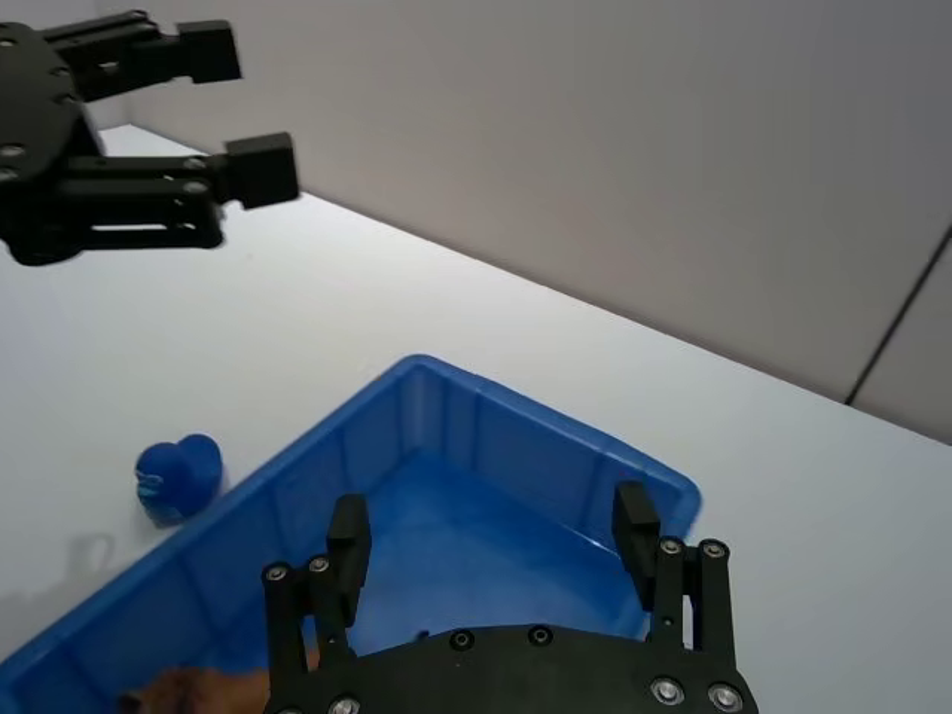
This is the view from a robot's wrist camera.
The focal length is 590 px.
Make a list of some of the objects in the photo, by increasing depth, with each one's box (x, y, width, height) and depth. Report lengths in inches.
blue rubber duck: [135, 434, 88, 93], 12.5 in
blue plastic bin: [0, 357, 701, 357], 13.7 in

